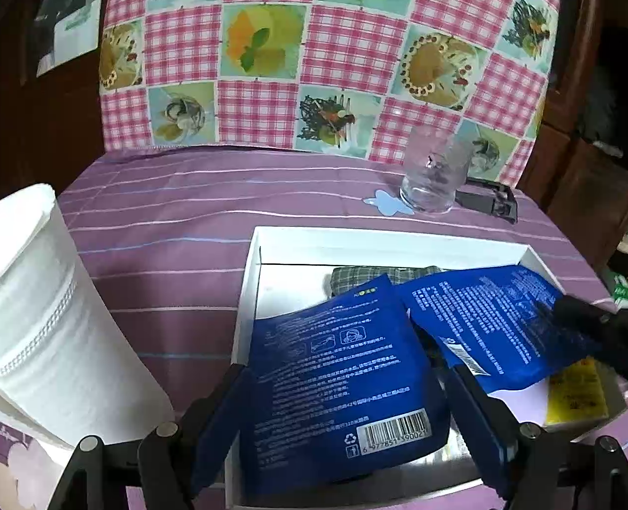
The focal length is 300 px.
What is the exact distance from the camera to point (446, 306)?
0.541 ft

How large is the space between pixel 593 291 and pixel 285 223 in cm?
39.8

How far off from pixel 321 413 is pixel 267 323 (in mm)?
94

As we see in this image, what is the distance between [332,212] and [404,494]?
0.285 metres

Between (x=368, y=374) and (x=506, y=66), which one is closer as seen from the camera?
(x=368, y=374)

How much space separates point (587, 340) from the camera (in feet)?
0.406

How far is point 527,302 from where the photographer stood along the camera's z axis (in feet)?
0.522

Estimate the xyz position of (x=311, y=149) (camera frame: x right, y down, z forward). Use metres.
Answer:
(-0.007, -0.172, 0.477)

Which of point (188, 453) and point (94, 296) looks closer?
point (188, 453)

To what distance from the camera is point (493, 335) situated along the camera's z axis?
14.3 centimetres

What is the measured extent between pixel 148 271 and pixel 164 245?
0.038 meters

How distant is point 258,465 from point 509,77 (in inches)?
20.83

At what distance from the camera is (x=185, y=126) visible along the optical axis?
44.1 cm

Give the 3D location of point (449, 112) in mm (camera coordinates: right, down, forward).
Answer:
(200, -227, 399)

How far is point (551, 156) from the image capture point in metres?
0.440

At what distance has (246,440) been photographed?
122 mm

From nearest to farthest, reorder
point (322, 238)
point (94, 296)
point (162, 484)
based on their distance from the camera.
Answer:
point (162, 484) → point (94, 296) → point (322, 238)

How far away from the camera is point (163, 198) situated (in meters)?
0.355

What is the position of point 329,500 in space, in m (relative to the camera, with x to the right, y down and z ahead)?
(0.004, 0.126, 0.120)

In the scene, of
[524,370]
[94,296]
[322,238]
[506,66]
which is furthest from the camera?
[506,66]

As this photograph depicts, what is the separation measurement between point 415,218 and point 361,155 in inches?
7.25

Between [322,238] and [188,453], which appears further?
[322,238]

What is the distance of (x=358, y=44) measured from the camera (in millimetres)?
336
